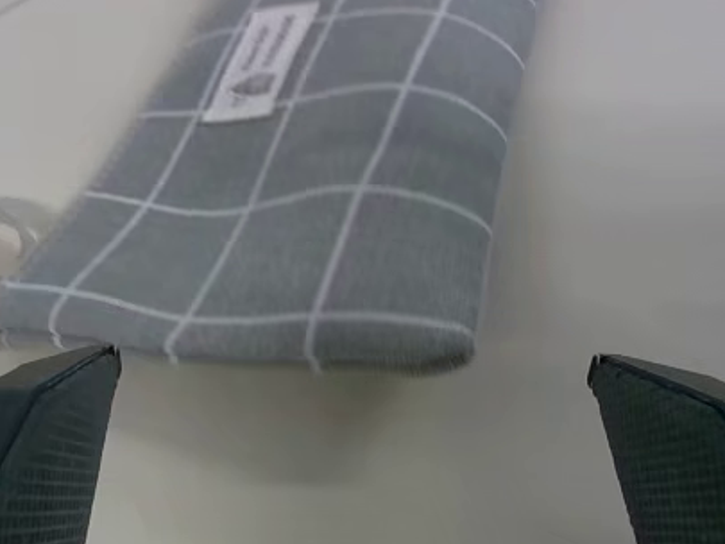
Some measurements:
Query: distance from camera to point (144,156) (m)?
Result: 0.21
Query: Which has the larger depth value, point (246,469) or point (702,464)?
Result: point (246,469)
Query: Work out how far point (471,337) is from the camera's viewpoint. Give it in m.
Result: 0.14
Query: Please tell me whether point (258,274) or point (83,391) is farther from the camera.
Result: point (258,274)
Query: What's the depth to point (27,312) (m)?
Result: 0.16
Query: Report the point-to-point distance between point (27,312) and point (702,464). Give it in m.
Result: 0.14
